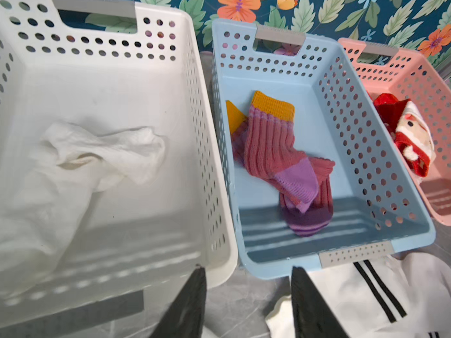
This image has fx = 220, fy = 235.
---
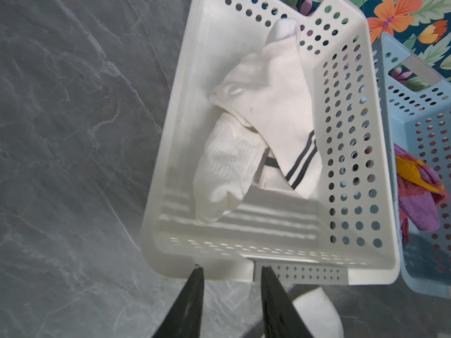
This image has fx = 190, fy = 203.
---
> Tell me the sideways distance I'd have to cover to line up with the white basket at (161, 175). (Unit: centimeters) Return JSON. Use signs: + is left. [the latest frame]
{"left_cm": 4.0}
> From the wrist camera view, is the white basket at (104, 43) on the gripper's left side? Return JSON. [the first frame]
{"answer": true}
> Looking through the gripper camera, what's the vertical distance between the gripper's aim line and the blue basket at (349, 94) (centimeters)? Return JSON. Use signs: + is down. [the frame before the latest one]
{"down_cm": -1.7}
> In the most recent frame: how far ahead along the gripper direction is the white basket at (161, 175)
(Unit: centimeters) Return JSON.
{"answer_cm": 2.8}
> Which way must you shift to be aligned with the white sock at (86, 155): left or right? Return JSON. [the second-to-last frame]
{"answer": "left"}
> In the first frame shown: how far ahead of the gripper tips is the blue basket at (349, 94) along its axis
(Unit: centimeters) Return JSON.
{"answer_cm": 26.7}
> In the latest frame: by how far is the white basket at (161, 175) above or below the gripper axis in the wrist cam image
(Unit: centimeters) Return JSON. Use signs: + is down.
{"down_cm": -3.9}
